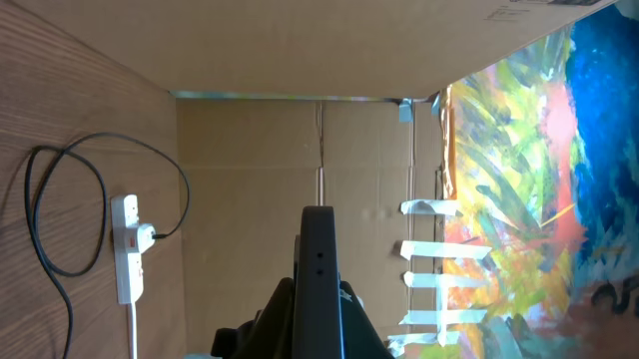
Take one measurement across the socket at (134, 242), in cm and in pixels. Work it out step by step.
Physical span ≈ 20.6 cm
Endpoints: (131, 194), (138, 298)
Span in pixels = √((138 − 131)² + (298 − 194)²) = 104 px
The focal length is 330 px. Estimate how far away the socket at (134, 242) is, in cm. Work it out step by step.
Depth = focal length × physical span / span in pixels = 330 × 20.6 / 104 = 65.4 cm
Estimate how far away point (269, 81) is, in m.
0.802
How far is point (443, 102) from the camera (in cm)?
105.1
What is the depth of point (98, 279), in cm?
54.1
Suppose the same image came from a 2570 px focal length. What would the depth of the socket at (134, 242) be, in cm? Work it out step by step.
Depth = focal length × physical span / span in pixels = 2570 × 20.6 / 104 = 509.1 cm
